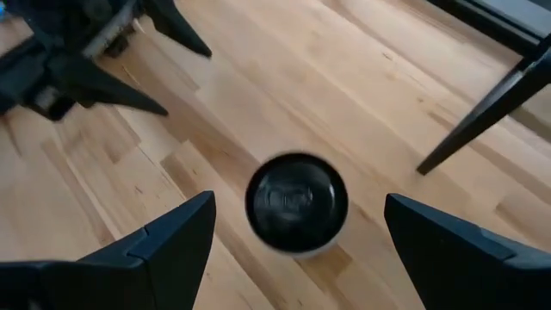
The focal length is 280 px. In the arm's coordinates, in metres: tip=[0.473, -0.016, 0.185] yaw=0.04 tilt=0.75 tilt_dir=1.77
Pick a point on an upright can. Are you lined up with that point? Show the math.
Upright can: pixel (296, 204)
Spot straight below the gripper: (311, 218)
Offset right in the image ≈ -0.008 m
Offset up in the image ≈ 0.007 m
Image right, in the arm's axes = (cos(yaw), sin(yaw)) = (cos(0.04), sin(0.04)) = (0.999, 0.040)
Image up, in the arm's axes = (-sin(yaw), cos(yaw)) = (-0.040, 0.999)
Move = offset right × image right + offset up × image up = -0.008 × (0.999, 0.040) + 0.007 × (-0.040, 0.999) = (-0.008, 0.007) m
Target = tip + move = (0.473, -0.016) + (-0.008, 0.007) = (0.465, -0.009) m
Length of the move = √((-0.008)² + 0.007²) = 0.011 m
Lined up (within 0.02 m)? 0.011 < 0.02, so yes
